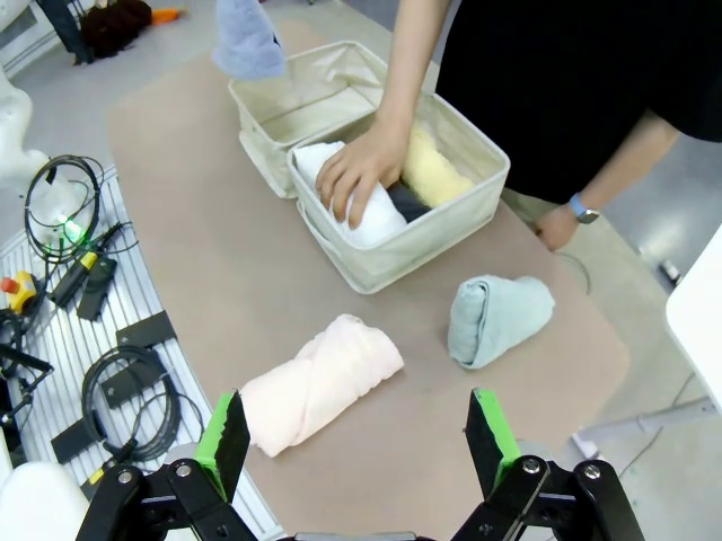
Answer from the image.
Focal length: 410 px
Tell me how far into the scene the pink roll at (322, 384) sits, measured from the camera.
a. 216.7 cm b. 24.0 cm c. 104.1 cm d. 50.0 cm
d
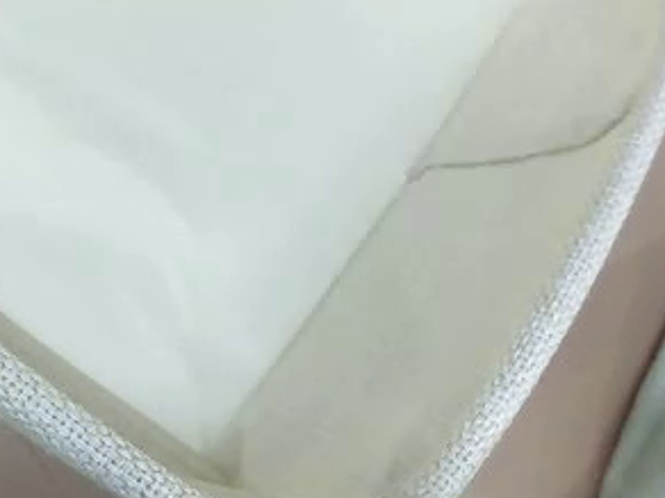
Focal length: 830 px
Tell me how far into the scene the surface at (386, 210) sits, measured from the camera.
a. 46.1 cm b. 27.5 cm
b
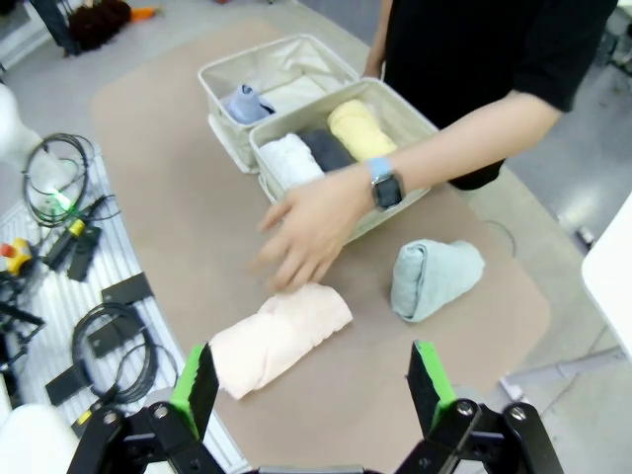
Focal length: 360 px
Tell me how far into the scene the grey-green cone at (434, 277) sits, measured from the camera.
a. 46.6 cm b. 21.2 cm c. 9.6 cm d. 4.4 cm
a
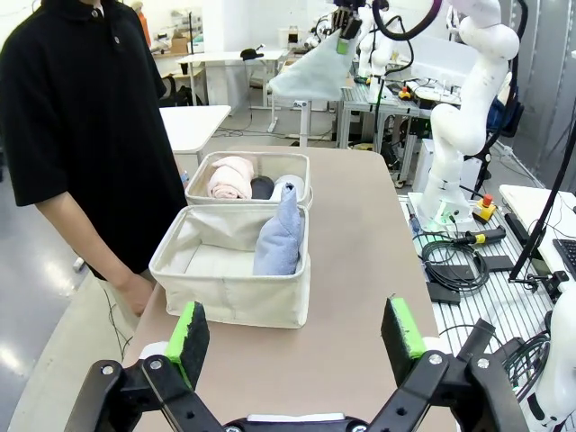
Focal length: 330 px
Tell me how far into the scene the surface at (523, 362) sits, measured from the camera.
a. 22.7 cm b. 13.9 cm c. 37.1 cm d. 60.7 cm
d
